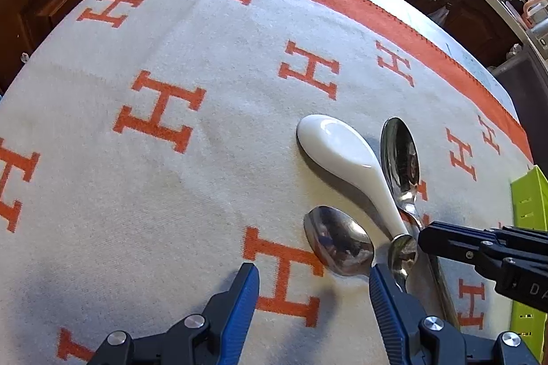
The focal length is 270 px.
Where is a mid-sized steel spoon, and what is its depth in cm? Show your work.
Location: (339, 241)
Edges: (319, 259), (358, 225)
Span in the image = √((358 − 319)² + (259 − 225)²) = 52 px
True span ≈ 2.9 cm
Depth = focal length × true span / span in the image = 270 × 2.9 / 52 = 15.1 cm
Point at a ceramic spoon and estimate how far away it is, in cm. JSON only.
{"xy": [339, 154], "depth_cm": 15.5}
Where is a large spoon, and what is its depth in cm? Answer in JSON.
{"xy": [399, 154], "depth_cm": 17.4}
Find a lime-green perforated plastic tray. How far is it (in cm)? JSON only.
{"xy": [534, 203], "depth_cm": 25.1}
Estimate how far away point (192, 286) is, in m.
0.115
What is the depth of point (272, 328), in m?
0.126
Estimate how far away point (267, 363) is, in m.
0.119
